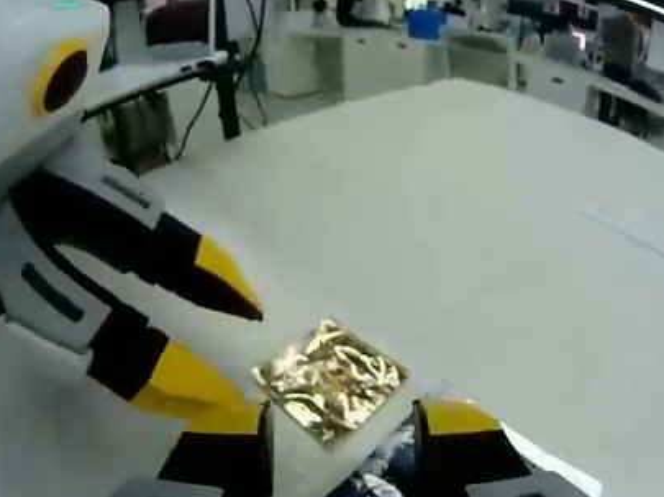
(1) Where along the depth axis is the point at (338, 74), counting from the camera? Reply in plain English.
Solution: It's about 3.07 metres away.
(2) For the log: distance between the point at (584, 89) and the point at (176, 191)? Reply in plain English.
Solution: ~2.18 metres
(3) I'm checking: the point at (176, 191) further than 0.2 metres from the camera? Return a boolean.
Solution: true
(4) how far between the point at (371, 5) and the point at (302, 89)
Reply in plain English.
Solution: My estimate is 1.73 metres.
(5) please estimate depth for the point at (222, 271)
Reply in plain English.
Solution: The camera is 0.16 metres from the point at (222, 271).
